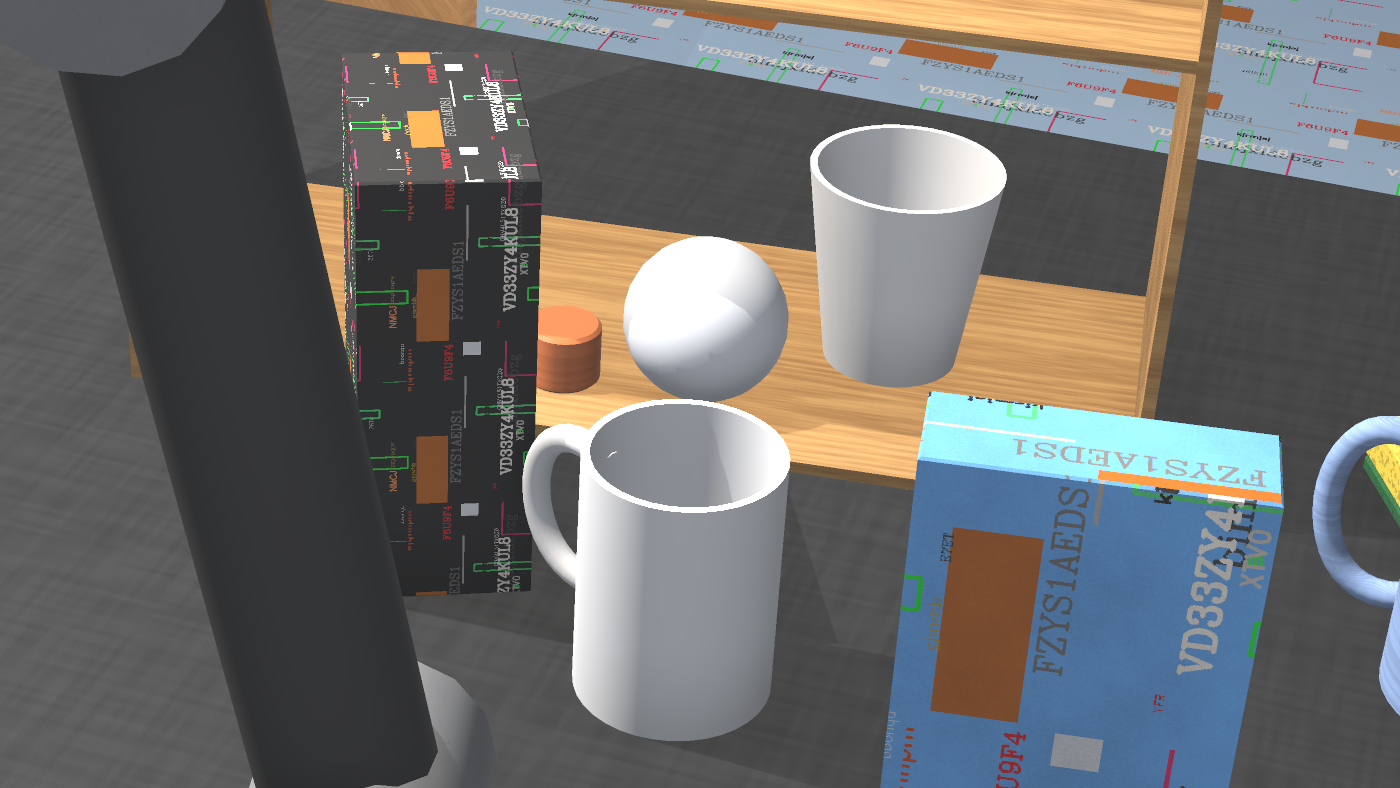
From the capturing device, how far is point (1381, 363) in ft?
3.922

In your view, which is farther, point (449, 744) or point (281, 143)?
point (449, 744)

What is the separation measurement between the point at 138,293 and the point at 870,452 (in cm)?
50.3

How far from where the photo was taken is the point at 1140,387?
111.2 centimetres

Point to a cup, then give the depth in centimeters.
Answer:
(900,256), 110.4 centimeters

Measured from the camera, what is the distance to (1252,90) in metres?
3.545

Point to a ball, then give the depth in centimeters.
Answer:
(705, 319), 108.5 centimeters

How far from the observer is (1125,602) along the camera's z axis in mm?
792

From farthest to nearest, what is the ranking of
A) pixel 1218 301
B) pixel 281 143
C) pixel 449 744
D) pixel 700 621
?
pixel 1218 301
pixel 700 621
pixel 449 744
pixel 281 143

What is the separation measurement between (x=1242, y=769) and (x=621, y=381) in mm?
317

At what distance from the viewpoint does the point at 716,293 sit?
1086 mm

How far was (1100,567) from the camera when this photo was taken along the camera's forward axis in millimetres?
787

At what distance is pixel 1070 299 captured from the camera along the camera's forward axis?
1218 mm

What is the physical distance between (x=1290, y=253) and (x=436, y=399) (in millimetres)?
482

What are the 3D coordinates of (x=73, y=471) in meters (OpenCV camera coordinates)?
(-0.241, 0.030, 1.069)

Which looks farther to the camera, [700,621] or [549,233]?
[549,233]

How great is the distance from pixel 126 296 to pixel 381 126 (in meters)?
0.317

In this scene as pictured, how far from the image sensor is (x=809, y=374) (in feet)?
3.777

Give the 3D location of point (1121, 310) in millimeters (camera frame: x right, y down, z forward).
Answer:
(184, -36, 1212)
